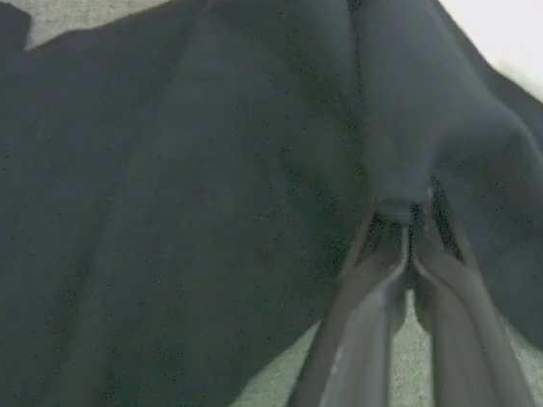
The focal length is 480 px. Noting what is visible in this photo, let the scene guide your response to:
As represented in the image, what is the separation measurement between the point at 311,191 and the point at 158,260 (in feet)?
0.146

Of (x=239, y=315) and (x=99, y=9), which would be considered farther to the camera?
(x=99, y=9)

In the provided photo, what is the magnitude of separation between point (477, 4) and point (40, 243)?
0.162 m

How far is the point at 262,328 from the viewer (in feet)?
0.442

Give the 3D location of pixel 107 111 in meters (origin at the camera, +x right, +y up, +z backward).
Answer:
(-0.046, 0.027, -0.150)

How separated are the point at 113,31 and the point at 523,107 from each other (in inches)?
5.27

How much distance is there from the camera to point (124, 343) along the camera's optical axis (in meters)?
0.135

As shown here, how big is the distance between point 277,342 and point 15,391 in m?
0.061

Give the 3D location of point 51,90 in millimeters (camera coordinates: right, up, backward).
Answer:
(-60, 32, -149)

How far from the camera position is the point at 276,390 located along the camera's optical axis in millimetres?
130

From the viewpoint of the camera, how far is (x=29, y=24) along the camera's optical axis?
153mm

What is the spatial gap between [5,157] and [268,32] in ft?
0.262

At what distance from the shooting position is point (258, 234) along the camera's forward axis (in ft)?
0.459

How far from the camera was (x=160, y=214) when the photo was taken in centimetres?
14.2

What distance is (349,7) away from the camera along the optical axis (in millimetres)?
153

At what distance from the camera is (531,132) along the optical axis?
14.6 cm

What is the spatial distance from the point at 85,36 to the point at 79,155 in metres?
0.036

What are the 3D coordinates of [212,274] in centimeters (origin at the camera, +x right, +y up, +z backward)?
(-1.5, -1.9, -13.8)

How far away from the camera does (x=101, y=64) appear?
0.151 meters

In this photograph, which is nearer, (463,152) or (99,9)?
(463,152)
